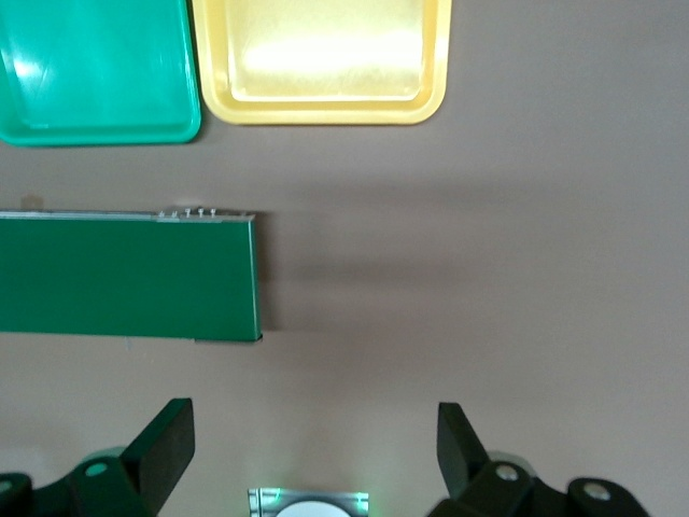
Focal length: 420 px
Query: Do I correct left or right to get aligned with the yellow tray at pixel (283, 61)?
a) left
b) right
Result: a)
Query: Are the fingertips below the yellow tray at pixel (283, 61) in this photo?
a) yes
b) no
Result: a)
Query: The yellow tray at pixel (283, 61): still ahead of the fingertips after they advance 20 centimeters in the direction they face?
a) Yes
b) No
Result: a)
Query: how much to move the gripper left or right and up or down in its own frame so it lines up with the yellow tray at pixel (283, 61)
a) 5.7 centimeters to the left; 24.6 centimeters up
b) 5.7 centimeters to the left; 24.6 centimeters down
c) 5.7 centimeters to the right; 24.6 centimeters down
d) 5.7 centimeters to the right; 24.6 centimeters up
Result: a)
